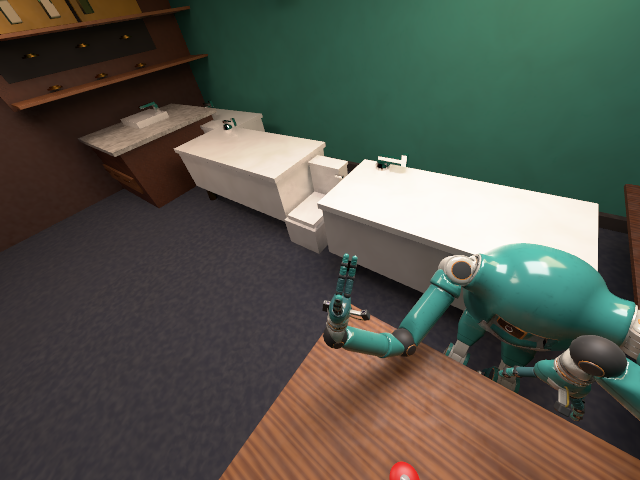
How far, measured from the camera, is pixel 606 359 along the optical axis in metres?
0.433

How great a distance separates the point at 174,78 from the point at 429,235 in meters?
4.957

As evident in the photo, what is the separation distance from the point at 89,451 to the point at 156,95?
15.244ft

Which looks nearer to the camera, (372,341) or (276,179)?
(372,341)

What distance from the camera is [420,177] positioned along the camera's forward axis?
72.19 inches

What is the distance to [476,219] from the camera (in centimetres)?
144.7

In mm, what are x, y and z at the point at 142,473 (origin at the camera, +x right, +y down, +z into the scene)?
(-1021, 1343, 1425)

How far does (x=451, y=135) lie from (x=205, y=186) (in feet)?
9.627

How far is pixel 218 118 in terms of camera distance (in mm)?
3721

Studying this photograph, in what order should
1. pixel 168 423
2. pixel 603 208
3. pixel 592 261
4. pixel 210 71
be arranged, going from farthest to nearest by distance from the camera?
pixel 210 71
pixel 603 208
pixel 168 423
pixel 592 261

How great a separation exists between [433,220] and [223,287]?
187.9 cm

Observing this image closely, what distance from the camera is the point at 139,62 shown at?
3637mm

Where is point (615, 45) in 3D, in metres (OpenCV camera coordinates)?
(1.943, -1.279, 1.628)

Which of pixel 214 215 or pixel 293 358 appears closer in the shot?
pixel 293 358

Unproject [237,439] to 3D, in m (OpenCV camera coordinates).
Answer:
(-0.492, 1.189, 1.476)

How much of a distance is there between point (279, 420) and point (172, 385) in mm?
1327

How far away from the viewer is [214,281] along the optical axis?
239.1 centimetres

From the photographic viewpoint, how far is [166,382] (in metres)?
1.772

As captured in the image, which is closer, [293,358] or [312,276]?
[293,358]

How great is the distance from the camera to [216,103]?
452.1cm

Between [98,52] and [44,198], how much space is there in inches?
83.15

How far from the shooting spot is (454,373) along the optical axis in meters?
0.890

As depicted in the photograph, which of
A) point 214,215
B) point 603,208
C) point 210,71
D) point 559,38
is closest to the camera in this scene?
point 559,38
